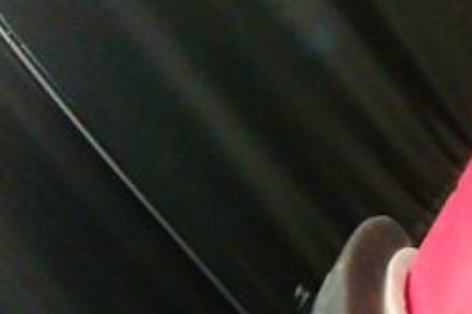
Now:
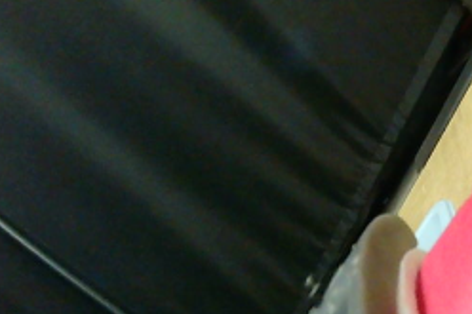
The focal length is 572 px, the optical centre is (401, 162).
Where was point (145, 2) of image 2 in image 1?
out of view
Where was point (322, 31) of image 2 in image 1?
[438, 23]
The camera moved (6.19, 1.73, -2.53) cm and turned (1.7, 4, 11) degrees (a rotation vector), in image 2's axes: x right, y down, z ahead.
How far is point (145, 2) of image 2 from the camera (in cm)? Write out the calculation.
Match in image 1: out of view, so can't triangulate
Depth by eye ≈ 64.2 cm
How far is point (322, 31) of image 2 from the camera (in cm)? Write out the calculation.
Match in image 1: (438, 23)
Lens distortion: small
With the camera's turn undone = (438, 23) rotated by (-1.7, -4, -11) degrees = (373, 40)
Parallax in x = 373 - 322 = 51 px
Pixels from centre = 373 - 401 = -28 px
Depth = (focal length × move right - pixels from centre × move ahead) / parallax = (572 × 6.19 - (-28) × (-2.53)) / 51 = (3540.68 - 70.84) / 51 = 3469.84 / 51 = 68.0 cm
